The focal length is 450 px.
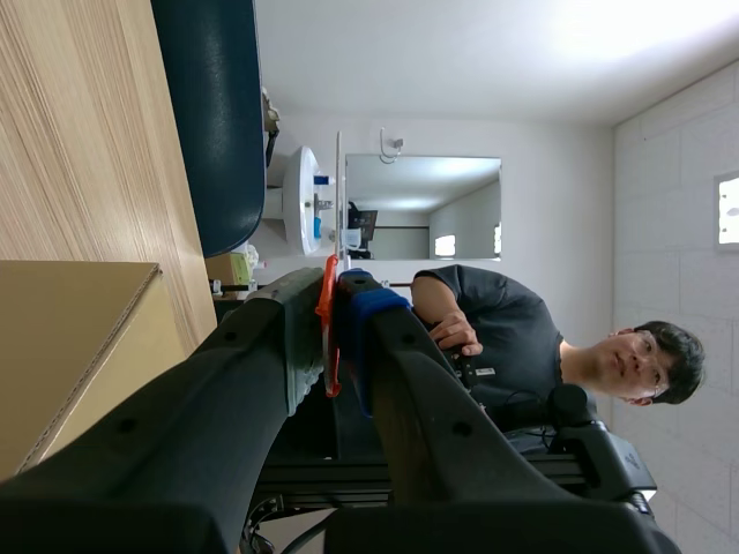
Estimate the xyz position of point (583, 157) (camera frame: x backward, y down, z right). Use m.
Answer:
(-2.716, -0.708, 1.254)

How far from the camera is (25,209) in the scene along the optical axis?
9.89 inches

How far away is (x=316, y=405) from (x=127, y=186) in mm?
737

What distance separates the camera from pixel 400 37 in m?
1.817

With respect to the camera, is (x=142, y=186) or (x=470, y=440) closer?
(x=470, y=440)

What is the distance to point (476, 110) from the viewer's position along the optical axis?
2551mm

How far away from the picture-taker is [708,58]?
1907 millimetres

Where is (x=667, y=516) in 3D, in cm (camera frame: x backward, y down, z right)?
(-226.0, 122.8, 147.9)

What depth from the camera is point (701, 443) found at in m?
2.067

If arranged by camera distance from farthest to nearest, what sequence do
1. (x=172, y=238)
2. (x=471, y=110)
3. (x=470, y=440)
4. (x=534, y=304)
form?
(x=471, y=110) > (x=534, y=304) > (x=172, y=238) > (x=470, y=440)

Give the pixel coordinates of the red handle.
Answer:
(329, 335)

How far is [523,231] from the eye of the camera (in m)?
2.729

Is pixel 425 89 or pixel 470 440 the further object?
pixel 425 89

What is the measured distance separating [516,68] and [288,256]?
1504 millimetres

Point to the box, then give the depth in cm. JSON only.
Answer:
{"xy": [69, 335], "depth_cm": 14.9}

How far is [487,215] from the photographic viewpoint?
2.860 m

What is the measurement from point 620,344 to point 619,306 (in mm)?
1855

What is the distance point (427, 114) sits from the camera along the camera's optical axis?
8.589 feet

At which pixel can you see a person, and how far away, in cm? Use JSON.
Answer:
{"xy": [520, 335], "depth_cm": 112.9}

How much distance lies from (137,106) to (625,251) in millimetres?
2788
